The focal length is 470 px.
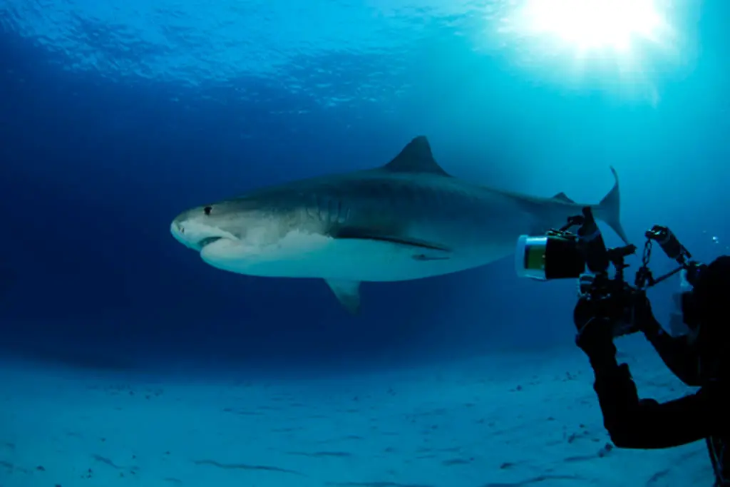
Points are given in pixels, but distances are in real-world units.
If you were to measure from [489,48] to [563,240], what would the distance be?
22.6 metres

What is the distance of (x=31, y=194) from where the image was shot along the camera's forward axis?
3997cm

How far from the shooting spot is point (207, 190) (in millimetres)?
46219

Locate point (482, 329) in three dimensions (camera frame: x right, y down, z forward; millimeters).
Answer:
(12838, 9386, 50781)

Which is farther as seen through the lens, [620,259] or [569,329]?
[569,329]

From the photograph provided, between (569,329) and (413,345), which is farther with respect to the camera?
(569,329)

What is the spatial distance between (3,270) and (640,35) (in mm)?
42983

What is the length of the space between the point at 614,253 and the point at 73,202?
4747cm

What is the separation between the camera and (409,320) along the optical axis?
36.7 m

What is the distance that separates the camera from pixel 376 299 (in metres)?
36.0

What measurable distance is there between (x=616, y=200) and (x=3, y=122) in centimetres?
4176

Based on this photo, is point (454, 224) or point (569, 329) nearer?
point (454, 224)

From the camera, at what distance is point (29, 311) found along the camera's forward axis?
33.6m

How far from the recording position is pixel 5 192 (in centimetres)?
3925

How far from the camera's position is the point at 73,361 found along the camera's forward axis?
21.5 metres

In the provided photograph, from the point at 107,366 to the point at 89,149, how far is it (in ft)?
79.4

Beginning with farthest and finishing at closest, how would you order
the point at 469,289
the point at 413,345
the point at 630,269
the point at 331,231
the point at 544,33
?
the point at 630,269
the point at 469,289
the point at 413,345
the point at 544,33
the point at 331,231

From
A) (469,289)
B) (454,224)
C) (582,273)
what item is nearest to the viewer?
(582,273)

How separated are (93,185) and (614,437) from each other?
46.6 meters

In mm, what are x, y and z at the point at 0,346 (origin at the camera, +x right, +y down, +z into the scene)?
(-17775, 5039, 22750)

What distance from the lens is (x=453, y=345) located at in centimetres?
3797

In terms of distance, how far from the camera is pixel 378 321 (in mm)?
36500

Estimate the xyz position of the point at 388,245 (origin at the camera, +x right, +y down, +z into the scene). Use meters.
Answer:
(0.23, 0.02, 4.68)
